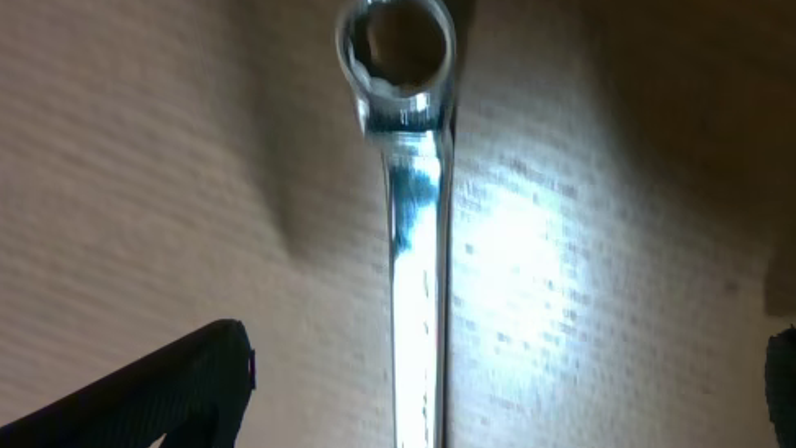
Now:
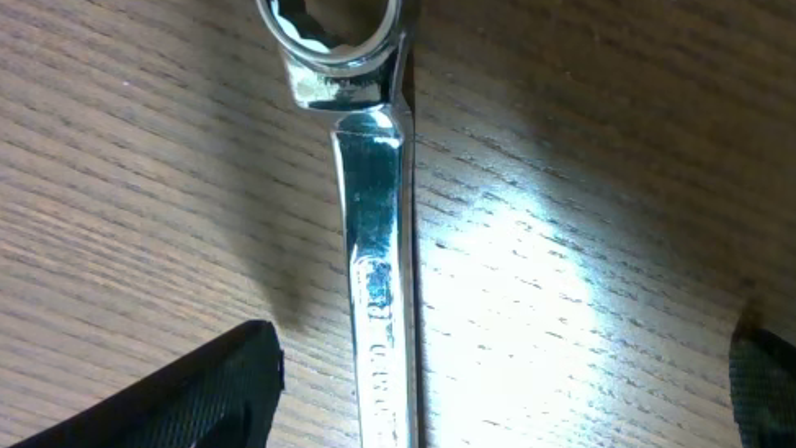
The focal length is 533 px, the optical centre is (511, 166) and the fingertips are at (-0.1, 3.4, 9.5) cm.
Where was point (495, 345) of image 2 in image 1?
[513, 336]
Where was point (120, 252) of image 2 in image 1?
[186, 248]
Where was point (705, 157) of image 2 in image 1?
[699, 184]
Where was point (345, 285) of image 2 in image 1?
[386, 281]
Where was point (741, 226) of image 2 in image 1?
[729, 242]
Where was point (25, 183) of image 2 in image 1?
[111, 190]
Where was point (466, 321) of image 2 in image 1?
[489, 314]
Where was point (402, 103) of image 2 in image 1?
[448, 131]
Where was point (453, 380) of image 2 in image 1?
[475, 364]
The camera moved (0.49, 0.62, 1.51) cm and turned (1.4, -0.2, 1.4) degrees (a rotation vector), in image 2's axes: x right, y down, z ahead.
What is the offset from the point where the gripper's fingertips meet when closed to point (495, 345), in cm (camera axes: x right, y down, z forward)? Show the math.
Same point in image 1: (513, 336)
Lens distortion: small
Without the rotation = (513, 336) rotated by (-1.4, 0.2, -1.4) degrees = (519, 350)
Parallax in x = 519 - 495 = 24 px
Pixels from centre = 519 - 511 = 8 px
Depth = (focal length · move right - pixels from centre · move ahead) / parallax = (533 · 0.49 - 8 · 1.51) / 24 = (261.17 - 12.08) / 24 = 249.09 / 24 = 10.4 cm
Right of the camera = (x - centre x) · depth / focal length = (495 - 511) · 10.4 / 533 = -0.3 cm
Down from the camera = (y - centre y) · depth / focal length = (345 - 166) · 10.4 / 533 = 3.5 cm
From the fingertips = (right, down, depth) - fingertips = (-0.3, 3.5, 10.4) - (-0.1, 3.4, 9.5) = (-0.2, 0.1, 0.9) cm
Would the fingertips close on that exact spot? maybe
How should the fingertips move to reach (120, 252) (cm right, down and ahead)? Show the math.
Same point in image 1: (186, 248)
Lens distortion: small
Without the rotation = (186, 248) rotated by (-1.4, 0.2, -1.4) degrees = (189, 269)
Parallax in x = 189 - 120 = 69 px
Pixels from centre = 189 - 511 = -322 px
Depth = (focal length · move right - pixels from centre · move ahead) / parallax = (533 · 0.49 - (-322) · 1.51) / 69 = (261.17 - (-486.22)) / 69 = 747.39 / 69 = 10.8 cm
Right of the camera = (x - centre x) · depth / focal length = (120 - 511) · 10.8 / 533 = -7.9 cm
Down from the camera = (y - centre y) · depth / focal length = (252 - 166) · 10.8 / 533 = 1.7 cm
From the fingertips = (right, down, depth) - fingertips = (-7.9, 1.7, 10.8) - (-0.1, 3.4, 9.5) = (-7.8, -1.7, 1.3) cm
Would the fingertips close on that exact spot? no
